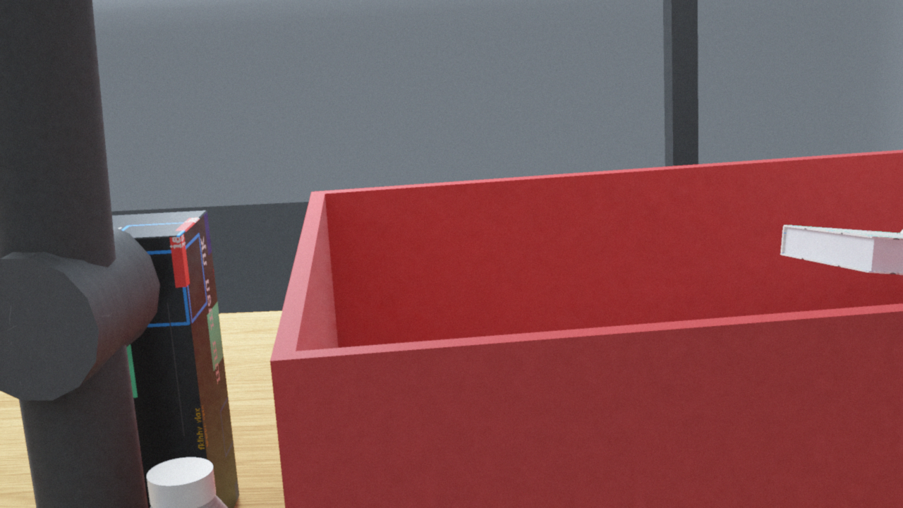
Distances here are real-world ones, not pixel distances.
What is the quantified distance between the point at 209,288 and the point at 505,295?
0.930ft

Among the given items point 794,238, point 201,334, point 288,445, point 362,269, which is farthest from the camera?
point 362,269

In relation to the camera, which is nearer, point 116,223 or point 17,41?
point 17,41

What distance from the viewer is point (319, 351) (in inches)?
20.50

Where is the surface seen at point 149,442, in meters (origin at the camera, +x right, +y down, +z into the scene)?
(-0.180, 0.112, 0.685)

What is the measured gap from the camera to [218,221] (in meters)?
5.001

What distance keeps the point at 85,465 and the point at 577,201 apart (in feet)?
1.481

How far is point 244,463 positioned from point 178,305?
0.643ft

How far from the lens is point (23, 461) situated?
846mm

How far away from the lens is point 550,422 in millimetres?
529

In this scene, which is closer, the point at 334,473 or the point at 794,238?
the point at 334,473

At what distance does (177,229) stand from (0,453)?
311 millimetres

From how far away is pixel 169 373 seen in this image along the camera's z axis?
26.54 inches

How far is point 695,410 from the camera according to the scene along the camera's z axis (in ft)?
1.749

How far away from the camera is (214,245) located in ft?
14.954

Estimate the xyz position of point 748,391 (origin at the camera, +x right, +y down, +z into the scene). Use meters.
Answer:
(0.138, 0.064, 0.533)

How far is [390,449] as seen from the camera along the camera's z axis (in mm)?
527

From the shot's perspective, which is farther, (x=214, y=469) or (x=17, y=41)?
(x=214, y=469)

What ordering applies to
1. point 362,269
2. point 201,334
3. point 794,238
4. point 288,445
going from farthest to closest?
1. point 362,269
2. point 794,238
3. point 201,334
4. point 288,445

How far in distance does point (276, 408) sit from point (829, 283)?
57.4 cm

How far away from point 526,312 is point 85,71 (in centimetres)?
45.8

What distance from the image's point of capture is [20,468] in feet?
2.736

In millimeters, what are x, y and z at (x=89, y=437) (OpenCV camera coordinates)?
(-187, 95, 591)
